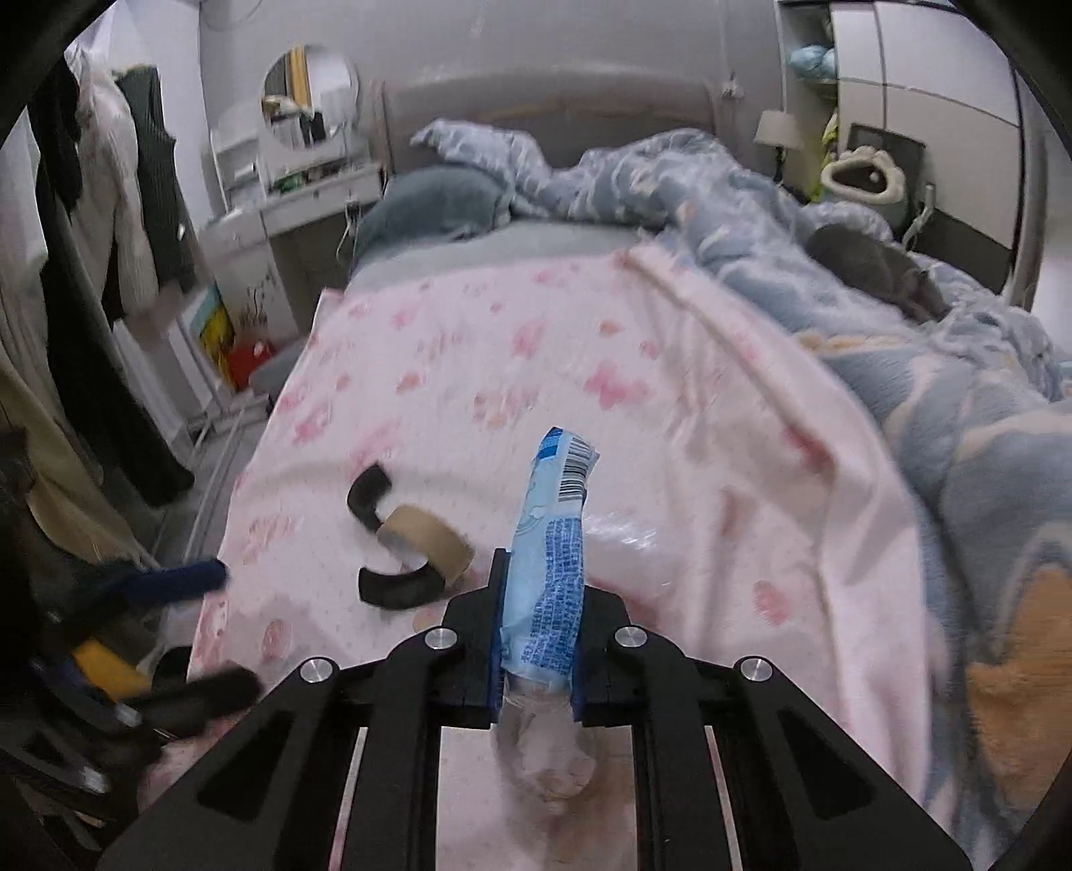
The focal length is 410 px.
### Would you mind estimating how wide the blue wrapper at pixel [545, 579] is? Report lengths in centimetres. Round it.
roughly 2 centimetres

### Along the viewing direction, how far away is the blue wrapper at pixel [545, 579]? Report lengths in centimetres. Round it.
About 9 centimetres from the camera.

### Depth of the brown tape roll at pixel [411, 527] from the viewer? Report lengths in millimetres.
Roughly 188 millimetres.

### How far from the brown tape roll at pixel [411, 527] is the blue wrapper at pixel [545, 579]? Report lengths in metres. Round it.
Approximately 0.11 metres.

